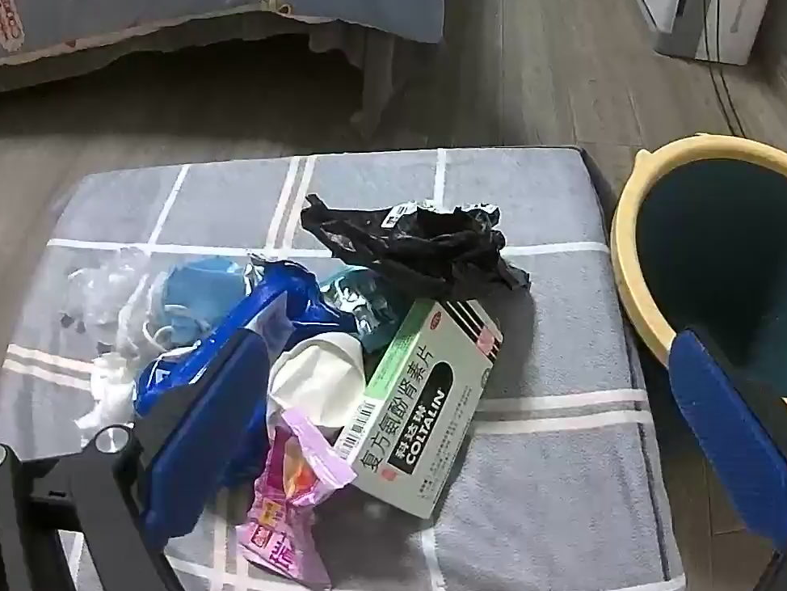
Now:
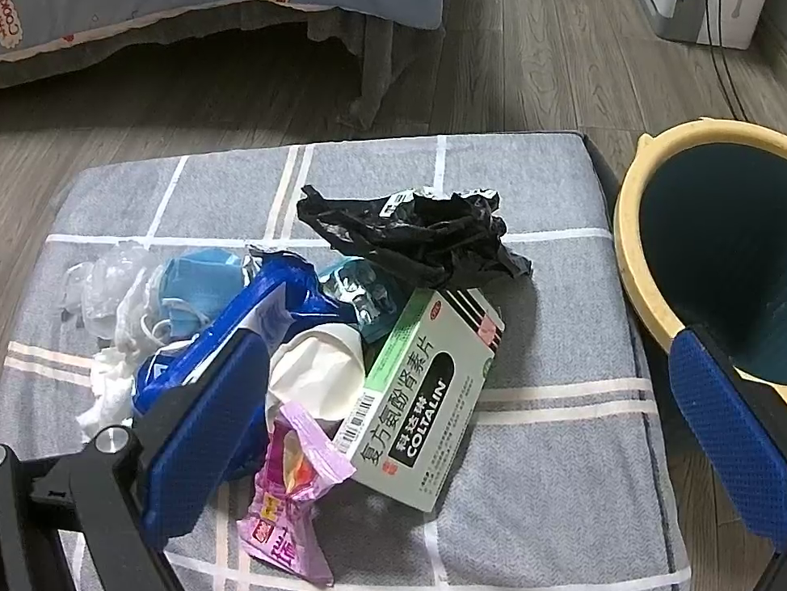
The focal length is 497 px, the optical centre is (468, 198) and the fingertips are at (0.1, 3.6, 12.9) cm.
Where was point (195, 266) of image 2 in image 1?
[197, 273]
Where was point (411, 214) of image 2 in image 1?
[414, 227]
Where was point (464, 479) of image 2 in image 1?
[462, 487]
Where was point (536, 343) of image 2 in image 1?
[534, 353]
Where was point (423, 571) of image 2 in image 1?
[421, 577]
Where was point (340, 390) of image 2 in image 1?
[341, 397]
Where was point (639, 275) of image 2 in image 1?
[636, 288]
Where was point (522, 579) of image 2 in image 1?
[519, 585]
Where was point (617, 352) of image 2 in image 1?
[614, 364]
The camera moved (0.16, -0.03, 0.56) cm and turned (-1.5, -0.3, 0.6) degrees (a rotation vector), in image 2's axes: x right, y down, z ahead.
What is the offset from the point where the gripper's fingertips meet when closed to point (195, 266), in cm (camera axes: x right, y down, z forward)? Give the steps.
In image 1: (197, 273)
Lens distortion: too large to triangulate
Depth ≈ 27.5 cm
Right of the camera ≈ -17.1 cm
Down from the camera ≈ 4.2 cm
From the fingertips = (right, down, depth) - fingertips = (-17.1, 4.2, 27.5) - (0.1, 3.6, 12.9) = (-17.2, 0.6, 14.6) cm
Would closing now pinch that exact spot? no
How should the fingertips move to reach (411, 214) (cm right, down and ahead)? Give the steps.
In image 1: (414, 227)
Lens distortion: small
Without the rotation = (414, 227) rotated by (1.5, 0.3, -0.6) degrees = (417, 214)
Disparity in x = 417 - 411 = 6 px, too small to triangulate
Depth ≈ 25.0 cm
Right of the camera = (x - centre x) · depth / focal length = (411 - 468) · 25.0 / 497 = -2.9 cm
Down from the camera = (y - centre y) · depth / focal length = (214 - 198) · 25.0 / 497 = 0.8 cm
From the fingertips = (right, down, depth) - fingertips = (-2.9, 0.8, 25.0) - (0.1, 3.6, 12.9) = (-3.0, -2.8, 12.1) cm
Would closing now pinch that exact spot? no
